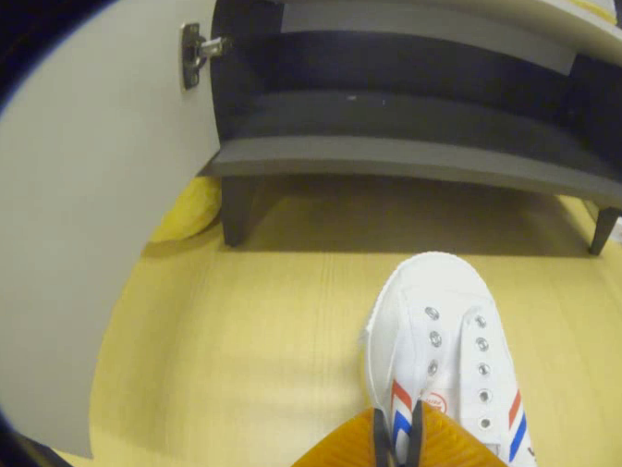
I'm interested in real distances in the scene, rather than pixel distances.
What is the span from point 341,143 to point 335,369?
0.681 feet

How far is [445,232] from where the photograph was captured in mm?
312

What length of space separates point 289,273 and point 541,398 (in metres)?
0.27

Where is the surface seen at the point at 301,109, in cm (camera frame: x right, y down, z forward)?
(-1.9, -15.8, 30.9)

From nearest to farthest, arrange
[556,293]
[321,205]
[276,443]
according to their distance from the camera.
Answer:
[276,443] → [556,293] → [321,205]

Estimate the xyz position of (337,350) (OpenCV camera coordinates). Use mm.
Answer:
(18, 108, 225)

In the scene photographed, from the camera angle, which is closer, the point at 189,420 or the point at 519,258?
the point at 189,420

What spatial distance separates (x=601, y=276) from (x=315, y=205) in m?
0.39

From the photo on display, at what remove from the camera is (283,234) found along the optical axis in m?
0.33

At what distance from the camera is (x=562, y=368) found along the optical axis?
0.17 m

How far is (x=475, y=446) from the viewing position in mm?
64

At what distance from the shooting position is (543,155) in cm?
22.6

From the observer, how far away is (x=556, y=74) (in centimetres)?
27.1

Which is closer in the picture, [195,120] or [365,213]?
[195,120]

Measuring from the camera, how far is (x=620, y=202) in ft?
0.57

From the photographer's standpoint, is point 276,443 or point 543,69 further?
point 543,69

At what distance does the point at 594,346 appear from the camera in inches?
6.74

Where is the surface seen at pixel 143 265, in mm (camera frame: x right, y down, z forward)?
(-209, 35, 317)

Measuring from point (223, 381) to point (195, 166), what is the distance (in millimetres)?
187

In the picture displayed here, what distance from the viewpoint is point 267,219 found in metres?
0.35

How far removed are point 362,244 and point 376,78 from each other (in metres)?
0.28

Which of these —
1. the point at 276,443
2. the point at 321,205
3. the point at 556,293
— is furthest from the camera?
the point at 321,205

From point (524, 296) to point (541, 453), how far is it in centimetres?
18.4
